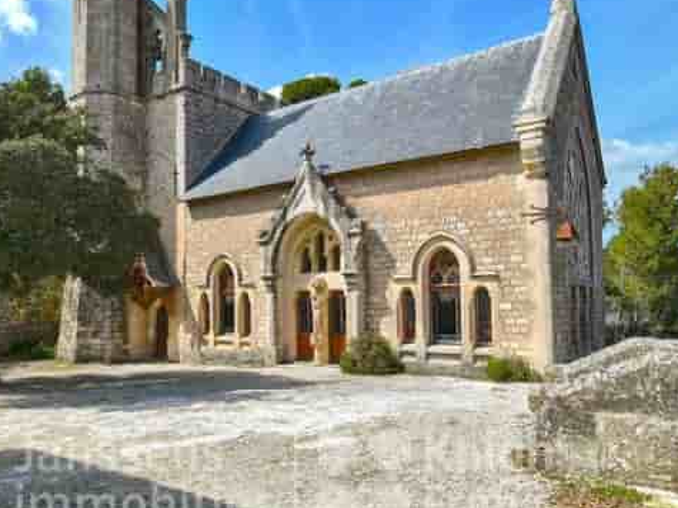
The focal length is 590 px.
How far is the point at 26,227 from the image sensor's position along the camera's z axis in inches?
435

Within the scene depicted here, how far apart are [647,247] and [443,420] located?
17.9 meters

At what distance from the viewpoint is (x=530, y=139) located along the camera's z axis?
13528 millimetres

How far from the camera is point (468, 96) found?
16469 mm

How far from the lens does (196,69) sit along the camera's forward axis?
20974 mm

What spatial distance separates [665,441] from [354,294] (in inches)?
414

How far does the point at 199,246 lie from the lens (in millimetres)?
19859

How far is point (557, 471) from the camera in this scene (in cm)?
602

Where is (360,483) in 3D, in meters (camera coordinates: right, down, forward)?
(0.19, 2.17, 5.61)

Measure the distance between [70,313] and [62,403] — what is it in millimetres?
10196

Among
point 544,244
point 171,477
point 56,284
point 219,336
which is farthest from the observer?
point 56,284

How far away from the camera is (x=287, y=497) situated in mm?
5184

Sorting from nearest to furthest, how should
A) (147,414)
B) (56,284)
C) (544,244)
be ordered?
(147,414) → (544,244) → (56,284)

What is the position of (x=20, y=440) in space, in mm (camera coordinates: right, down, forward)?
(-4161, 2437, 7405)

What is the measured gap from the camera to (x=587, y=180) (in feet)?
59.2

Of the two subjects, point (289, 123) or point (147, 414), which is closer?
point (147, 414)

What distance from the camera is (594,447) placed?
589cm

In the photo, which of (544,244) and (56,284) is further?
(56,284)

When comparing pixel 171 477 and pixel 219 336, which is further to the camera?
pixel 219 336

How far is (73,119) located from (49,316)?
37.0 ft

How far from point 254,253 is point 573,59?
34.8 ft

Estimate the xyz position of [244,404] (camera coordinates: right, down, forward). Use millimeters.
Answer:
(-1663, 2645, 10244)

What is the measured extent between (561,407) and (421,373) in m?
8.90
